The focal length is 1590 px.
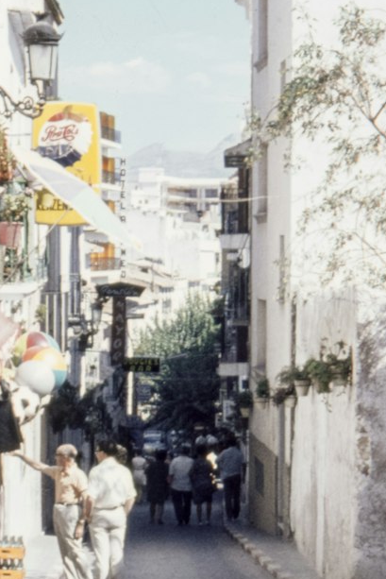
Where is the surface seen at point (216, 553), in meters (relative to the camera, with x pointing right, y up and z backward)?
(0.41, -4.58, -27.51)

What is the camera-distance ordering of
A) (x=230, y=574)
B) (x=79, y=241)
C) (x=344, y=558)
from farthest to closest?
1. (x=79, y=241)
2. (x=230, y=574)
3. (x=344, y=558)

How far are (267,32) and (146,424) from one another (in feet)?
124

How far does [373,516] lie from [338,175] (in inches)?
399

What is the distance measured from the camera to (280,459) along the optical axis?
95.8 ft

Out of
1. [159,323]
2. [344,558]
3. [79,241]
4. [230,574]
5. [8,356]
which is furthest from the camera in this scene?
[159,323]

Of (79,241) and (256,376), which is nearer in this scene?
(256,376)

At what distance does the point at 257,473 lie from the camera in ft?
112

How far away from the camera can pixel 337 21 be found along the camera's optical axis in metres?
19.8

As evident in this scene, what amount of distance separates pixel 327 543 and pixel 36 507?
34.0 feet

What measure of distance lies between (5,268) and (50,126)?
125 inches

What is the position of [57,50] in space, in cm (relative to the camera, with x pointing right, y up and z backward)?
(-188, 330, -2209)

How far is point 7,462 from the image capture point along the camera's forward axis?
76.6 ft

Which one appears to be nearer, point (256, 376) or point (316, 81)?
point (316, 81)

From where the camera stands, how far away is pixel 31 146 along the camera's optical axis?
24791 millimetres

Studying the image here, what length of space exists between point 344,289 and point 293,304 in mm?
7407

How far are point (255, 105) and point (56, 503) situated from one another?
14998 millimetres

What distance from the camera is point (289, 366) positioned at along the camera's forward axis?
84.6 feet

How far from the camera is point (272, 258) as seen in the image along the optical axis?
3093 cm

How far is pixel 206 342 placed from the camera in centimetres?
6275

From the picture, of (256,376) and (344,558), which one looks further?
(256,376)

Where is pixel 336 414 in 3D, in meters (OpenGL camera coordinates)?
(1.76, -1.53, -19.42)

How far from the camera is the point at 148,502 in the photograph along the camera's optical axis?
3667 cm
